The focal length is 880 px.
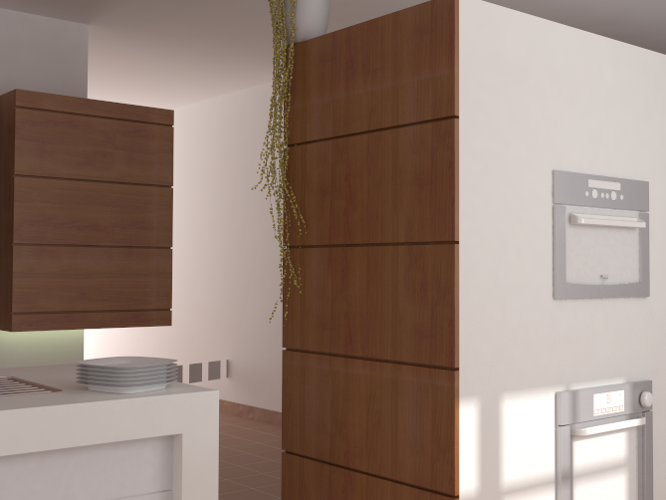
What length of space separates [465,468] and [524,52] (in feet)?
4.63

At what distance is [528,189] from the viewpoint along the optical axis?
306 cm

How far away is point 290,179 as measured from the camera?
3.47 m

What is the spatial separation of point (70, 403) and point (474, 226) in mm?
1437

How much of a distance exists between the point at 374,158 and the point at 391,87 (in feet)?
0.83

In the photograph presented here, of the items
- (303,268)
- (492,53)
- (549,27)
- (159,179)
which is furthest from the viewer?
(159,179)

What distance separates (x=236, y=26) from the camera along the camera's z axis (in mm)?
5002

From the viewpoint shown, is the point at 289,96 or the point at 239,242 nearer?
the point at 289,96

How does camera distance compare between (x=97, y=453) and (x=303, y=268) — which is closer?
(x=97, y=453)

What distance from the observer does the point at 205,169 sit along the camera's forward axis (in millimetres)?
7130

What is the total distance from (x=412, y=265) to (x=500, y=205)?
0.35 metres

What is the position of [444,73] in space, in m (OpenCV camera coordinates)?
(0.36, -0.57, 2.86)

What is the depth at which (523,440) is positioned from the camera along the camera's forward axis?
302 cm

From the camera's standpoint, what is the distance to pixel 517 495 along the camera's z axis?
299 cm

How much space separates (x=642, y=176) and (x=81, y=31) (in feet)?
10.3

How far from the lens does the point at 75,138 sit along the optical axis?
4.50 m

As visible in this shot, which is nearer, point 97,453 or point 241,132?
point 97,453

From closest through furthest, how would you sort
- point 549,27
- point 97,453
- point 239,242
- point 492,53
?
point 97,453 → point 492,53 → point 549,27 → point 239,242

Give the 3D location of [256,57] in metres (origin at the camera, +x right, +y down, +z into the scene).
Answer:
(-0.50, -1.26, 5.73)

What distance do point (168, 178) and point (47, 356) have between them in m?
1.17

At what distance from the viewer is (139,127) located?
4743mm

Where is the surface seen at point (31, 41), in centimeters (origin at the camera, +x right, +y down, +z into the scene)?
(-164, -114, 473)

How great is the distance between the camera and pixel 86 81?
4.94 meters
